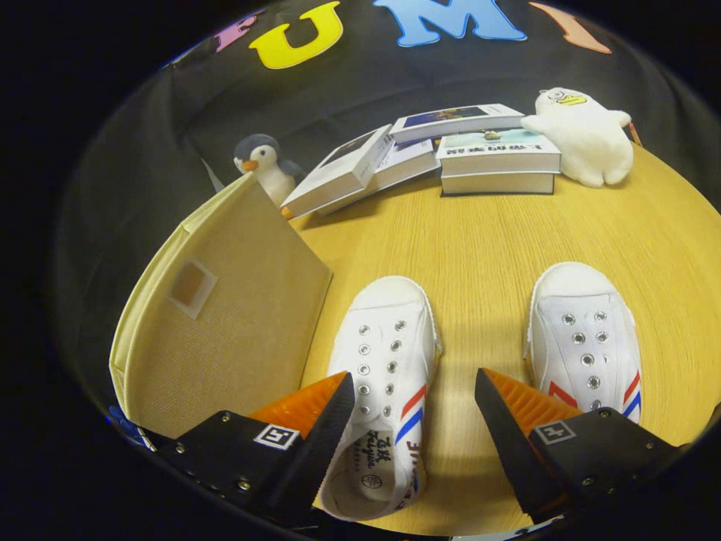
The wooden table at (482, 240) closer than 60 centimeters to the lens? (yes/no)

yes

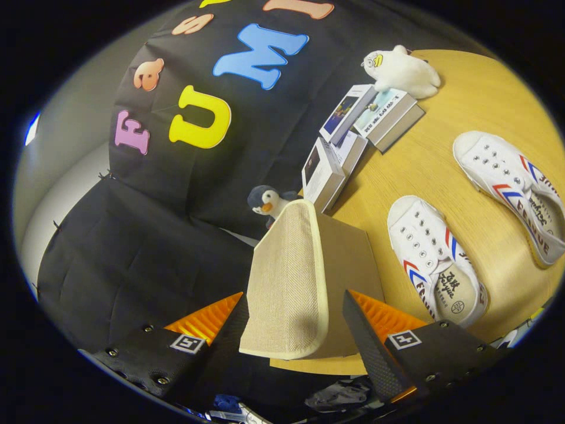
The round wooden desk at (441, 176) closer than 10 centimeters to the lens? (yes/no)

no

